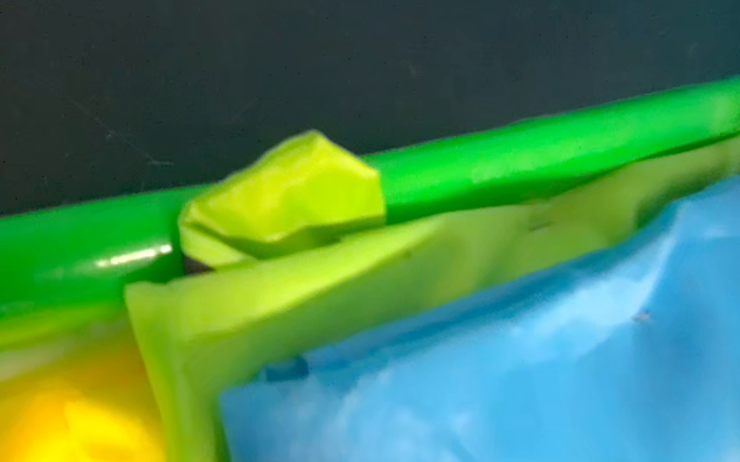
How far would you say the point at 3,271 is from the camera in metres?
0.08

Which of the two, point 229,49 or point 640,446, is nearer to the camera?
point 640,446

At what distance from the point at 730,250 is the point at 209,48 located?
15.9 centimetres

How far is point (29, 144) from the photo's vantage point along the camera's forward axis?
0.16 meters

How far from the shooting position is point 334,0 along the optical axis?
0.22 meters

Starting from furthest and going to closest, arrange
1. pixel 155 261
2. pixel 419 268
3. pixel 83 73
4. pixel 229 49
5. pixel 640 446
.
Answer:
pixel 229 49
pixel 83 73
pixel 640 446
pixel 419 268
pixel 155 261

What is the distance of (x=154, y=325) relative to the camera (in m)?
0.09

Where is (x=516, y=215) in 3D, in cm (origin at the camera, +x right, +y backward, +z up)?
(3.2, -13.9, 0.2)

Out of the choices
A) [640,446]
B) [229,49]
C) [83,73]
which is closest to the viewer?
[640,446]

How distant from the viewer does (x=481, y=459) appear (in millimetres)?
112

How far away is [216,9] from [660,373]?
16.0cm

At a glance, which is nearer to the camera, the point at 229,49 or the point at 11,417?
the point at 11,417

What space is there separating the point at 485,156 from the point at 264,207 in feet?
0.19

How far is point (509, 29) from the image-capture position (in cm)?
27.9

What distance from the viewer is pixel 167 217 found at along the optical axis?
92 millimetres

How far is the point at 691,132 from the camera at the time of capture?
180 millimetres

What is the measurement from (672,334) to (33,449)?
0.15 meters

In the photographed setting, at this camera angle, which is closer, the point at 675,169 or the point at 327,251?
the point at 327,251

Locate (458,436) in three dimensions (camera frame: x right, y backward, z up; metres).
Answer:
(0.016, -0.109, -0.036)

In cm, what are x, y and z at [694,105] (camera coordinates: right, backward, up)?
(8.7, -18.1, 3.1)

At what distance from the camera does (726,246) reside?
0.556 feet

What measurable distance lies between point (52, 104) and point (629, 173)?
0.519ft

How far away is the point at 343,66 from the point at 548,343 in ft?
0.44
